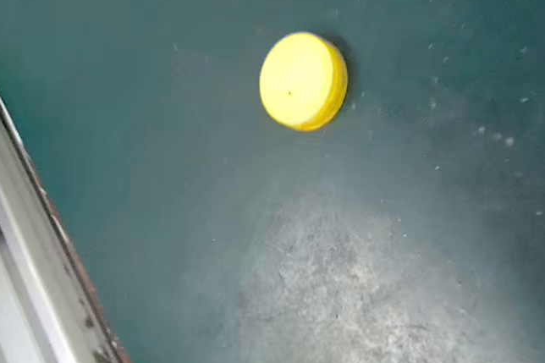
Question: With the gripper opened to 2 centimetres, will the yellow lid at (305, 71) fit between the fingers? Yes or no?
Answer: No.

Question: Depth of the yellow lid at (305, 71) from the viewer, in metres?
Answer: 0.218 metres.

